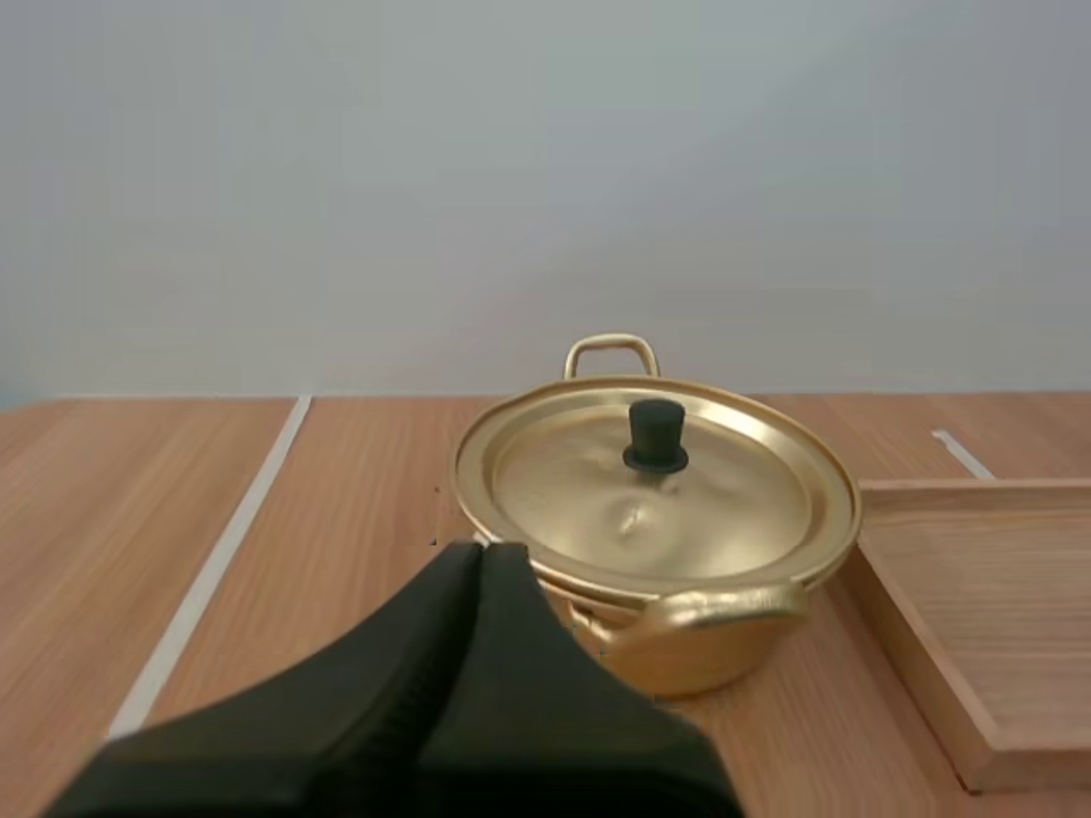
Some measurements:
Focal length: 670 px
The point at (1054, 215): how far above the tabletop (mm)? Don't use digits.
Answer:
one hundred thirty-eight millimetres
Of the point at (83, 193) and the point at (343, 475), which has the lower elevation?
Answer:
the point at (343, 475)
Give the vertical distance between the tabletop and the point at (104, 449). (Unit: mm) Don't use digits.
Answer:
zero millimetres
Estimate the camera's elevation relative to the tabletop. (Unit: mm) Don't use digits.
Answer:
two hundred thirty-four millimetres
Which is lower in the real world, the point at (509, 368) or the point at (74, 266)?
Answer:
the point at (509, 368)
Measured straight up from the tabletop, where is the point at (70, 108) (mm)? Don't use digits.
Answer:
one hundred ninety-four millimetres
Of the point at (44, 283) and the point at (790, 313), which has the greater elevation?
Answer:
the point at (44, 283)
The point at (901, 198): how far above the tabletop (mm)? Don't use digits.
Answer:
one hundred forty-eight millimetres
